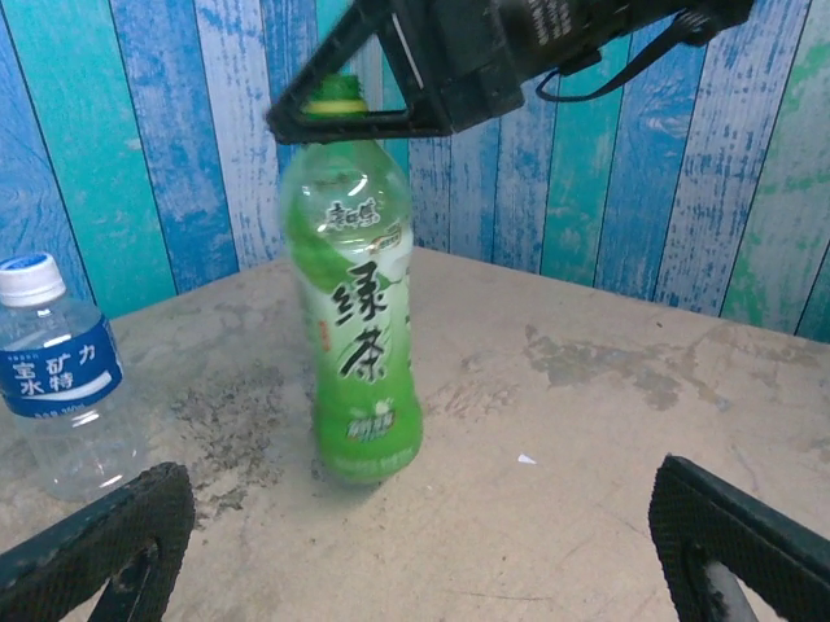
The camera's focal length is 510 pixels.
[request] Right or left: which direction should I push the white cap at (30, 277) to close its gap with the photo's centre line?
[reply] Right
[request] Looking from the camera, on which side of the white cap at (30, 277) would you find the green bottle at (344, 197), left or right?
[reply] Right
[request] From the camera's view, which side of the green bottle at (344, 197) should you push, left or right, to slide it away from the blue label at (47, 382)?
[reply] Left
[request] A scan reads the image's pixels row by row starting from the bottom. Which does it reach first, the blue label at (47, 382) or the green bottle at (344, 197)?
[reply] The blue label
